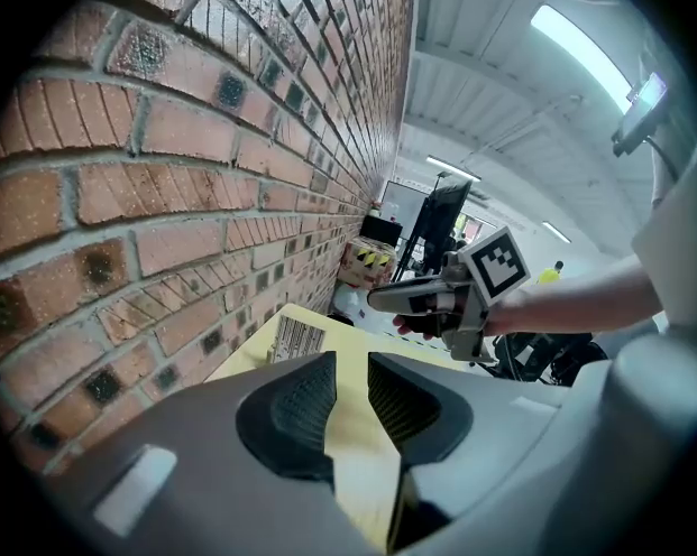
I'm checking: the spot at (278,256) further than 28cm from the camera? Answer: yes
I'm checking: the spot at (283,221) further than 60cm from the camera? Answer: no
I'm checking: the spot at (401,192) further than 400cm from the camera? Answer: no
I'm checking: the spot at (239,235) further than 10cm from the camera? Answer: yes
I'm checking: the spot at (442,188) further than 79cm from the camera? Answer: yes
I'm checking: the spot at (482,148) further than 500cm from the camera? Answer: no
